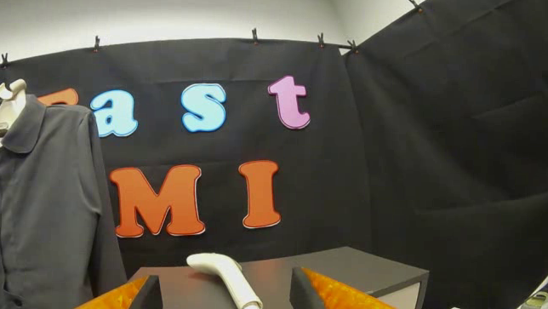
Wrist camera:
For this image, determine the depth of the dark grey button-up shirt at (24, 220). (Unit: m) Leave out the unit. 0.335
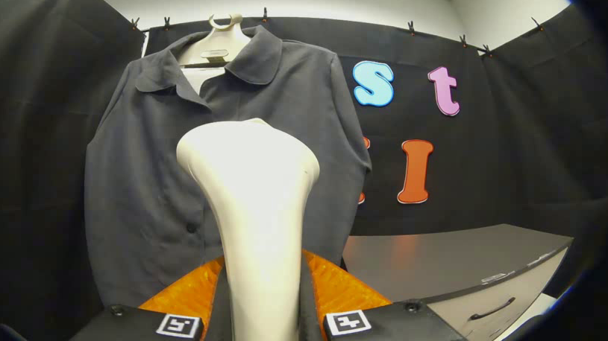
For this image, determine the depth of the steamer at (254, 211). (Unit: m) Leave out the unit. 0.120
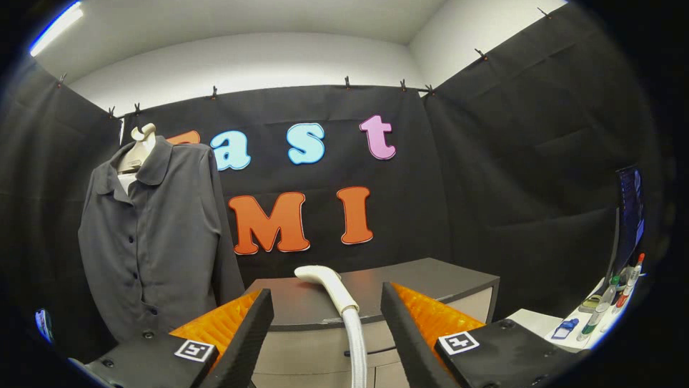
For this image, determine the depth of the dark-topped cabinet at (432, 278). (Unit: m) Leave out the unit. 0.483
